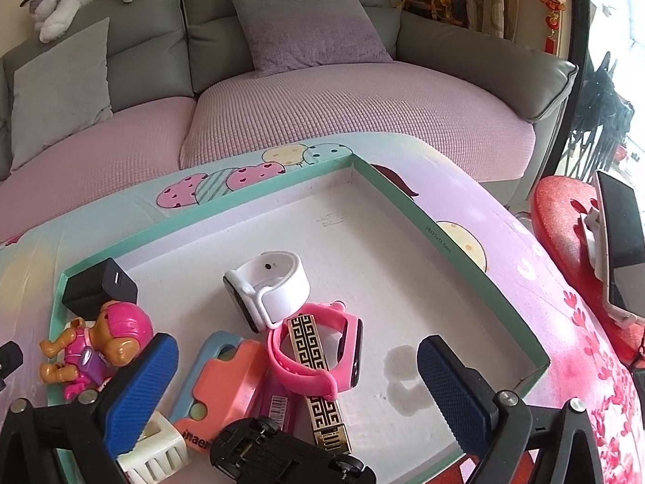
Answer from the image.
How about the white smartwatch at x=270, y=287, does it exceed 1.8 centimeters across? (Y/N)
Y.
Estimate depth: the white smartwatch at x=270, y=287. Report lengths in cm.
15 centimeters.
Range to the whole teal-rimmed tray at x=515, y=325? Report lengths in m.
0.13 meters.
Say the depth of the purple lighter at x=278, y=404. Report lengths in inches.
5 inches.
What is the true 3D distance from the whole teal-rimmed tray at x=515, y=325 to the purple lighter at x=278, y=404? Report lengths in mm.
143 millimeters.
